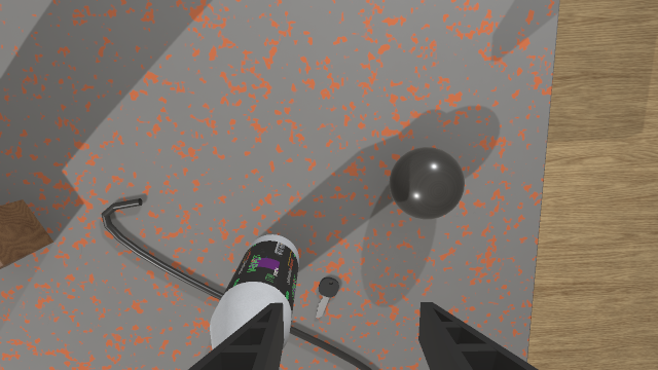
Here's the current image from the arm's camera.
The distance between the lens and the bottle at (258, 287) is 205 mm.
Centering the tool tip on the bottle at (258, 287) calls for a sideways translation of 53 mm to the left.
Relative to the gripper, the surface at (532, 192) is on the right.
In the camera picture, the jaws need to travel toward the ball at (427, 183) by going up.
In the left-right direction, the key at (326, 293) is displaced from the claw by 11 mm to the left.
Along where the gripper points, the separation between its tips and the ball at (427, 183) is 104 mm.
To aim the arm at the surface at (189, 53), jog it 119 mm to the left and 135 mm up.
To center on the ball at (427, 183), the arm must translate right.
